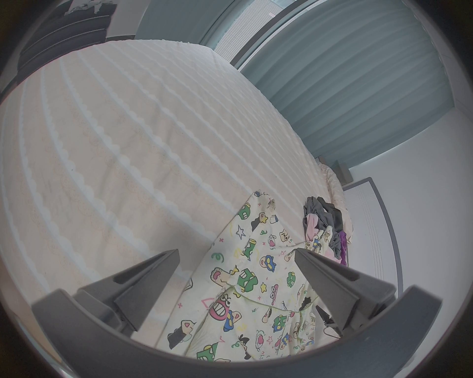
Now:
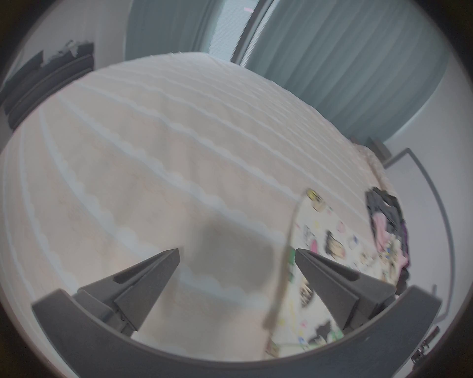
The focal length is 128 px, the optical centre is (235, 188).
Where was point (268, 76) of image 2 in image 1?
[258, 85]
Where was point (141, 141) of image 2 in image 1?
[142, 114]
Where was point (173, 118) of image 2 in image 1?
[164, 104]
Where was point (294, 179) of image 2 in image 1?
[233, 162]
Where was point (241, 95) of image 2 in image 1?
[220, 97]
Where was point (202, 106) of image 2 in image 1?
[186, 101]
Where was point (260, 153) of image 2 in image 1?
[213, 140]
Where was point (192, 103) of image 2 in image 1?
[180, 97]
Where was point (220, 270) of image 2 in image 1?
[167, 188]
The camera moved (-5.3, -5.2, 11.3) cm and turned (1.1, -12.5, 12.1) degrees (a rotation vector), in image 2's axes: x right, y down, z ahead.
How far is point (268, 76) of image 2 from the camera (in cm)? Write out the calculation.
In image 1: (258, 85)
Lens distortion: too large to triangulate
Depth by eye ≈ 89.7 cm
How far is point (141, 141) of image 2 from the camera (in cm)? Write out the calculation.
In image 1: (142, 114)
Lens distortion: too large to triangulate
Depth by eye ≈ 13.7 cm
